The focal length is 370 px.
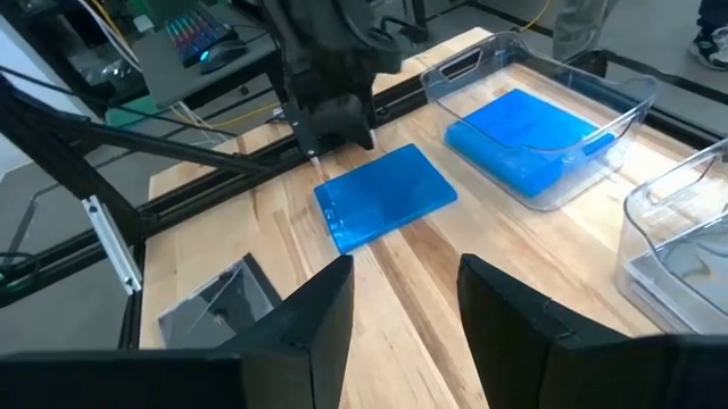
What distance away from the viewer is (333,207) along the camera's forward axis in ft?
1.736

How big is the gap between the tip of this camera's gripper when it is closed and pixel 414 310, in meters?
0.307

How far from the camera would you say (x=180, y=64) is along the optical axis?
3.121ft

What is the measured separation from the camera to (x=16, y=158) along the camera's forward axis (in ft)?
10.204

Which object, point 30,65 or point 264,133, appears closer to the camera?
point 264,133

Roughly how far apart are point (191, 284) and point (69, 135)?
0.250m

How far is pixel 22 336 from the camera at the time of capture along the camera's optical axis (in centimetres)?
163.0

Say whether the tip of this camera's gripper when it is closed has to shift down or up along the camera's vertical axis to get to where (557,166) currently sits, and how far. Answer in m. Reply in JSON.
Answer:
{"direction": "up", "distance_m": 0.062}

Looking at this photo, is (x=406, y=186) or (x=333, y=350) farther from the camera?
(x=406, y=186)

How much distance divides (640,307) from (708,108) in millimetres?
1865

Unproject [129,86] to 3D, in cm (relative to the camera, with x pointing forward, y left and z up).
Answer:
(317.6, 209.9, 103.3)

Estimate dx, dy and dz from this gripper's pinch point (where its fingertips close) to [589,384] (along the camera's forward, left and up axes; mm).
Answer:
(-59, -20, -6)

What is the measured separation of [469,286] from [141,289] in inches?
22.40

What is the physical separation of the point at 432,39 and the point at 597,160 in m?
2.581

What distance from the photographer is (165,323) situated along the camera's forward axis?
46.5 cm

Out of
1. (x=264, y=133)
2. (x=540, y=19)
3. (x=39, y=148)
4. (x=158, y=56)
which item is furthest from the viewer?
(x=540, y=19)

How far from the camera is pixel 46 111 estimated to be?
0.450 meters

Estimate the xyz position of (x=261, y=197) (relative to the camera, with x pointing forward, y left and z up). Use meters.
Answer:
(0.603, 0.178, 0.014)

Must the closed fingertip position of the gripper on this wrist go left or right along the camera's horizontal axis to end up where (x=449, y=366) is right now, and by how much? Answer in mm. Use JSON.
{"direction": "right", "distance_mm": 66}

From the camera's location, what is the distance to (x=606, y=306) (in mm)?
351

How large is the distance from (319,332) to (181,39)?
3.909 feet

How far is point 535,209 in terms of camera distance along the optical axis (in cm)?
44.8

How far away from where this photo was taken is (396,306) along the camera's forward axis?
40.8 centimetres

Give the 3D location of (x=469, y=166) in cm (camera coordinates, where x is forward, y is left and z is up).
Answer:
(52.7, -14.1, 5.6)

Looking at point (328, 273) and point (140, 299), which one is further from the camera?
point (140, 299)

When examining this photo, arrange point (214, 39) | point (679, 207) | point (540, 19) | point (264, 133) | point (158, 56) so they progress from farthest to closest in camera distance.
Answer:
point (540, 19), point (158, 56), point (214, 39), point (264, 133), point (679, 207)

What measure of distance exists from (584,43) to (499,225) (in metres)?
1.442
